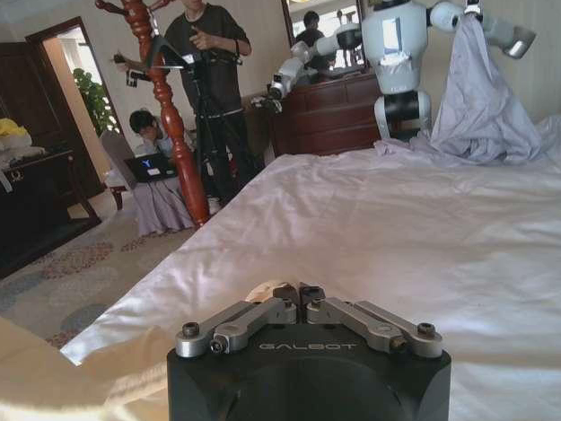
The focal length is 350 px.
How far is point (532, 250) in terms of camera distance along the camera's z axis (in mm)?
655

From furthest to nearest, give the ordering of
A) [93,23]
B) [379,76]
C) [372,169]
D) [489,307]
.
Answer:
[93,23], [379,76], [372,169], [489,307]

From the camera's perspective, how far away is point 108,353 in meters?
0.550

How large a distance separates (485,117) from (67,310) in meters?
2.356

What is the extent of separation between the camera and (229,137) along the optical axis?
2302mm

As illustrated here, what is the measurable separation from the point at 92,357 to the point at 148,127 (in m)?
2.691

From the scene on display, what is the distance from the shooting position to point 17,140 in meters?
3.023

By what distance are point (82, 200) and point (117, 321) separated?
3.318 m

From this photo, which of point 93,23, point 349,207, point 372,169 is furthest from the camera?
point 93,23

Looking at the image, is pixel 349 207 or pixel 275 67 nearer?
pixel 349 207

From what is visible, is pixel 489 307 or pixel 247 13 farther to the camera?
pixel 247 13

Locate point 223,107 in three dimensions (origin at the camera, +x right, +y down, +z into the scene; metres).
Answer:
(-0.359, -0.658, 2.237)

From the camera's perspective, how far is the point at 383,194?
1.092m

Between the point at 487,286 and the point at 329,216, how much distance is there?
0.475m

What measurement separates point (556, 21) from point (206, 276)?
334.8cm

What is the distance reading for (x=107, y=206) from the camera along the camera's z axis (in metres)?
4.247

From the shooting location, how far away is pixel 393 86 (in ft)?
5.591

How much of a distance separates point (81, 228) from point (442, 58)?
12.145 feet

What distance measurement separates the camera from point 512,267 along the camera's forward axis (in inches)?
24.68

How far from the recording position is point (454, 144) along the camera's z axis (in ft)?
3.959

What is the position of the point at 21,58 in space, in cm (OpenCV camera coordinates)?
(-307.8, -180.9, 414.9)

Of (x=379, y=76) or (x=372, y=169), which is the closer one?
(x=372, y=169)

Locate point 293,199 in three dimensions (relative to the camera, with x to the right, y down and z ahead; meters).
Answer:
(0.047, -0.037, 1.209)
